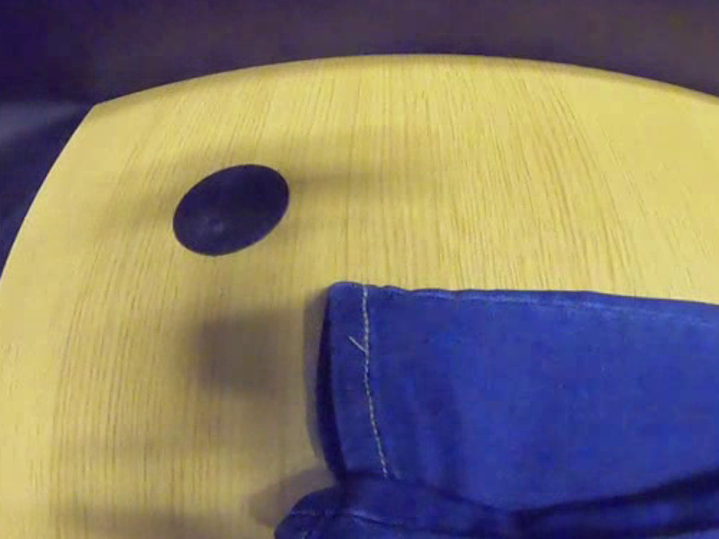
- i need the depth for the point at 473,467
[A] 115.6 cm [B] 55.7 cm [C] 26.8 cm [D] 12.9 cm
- [D] 12.9 cm
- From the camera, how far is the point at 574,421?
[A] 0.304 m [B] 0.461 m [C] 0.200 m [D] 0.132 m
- [D] 0.132 m
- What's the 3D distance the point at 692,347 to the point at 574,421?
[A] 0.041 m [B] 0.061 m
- [B] 0.061 m
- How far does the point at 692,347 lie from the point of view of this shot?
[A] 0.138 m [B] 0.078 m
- [A] 0.138 m
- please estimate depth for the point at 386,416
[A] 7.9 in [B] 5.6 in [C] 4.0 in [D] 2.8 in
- [B] 5.6 in
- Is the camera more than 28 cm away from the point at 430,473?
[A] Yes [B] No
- [B] No
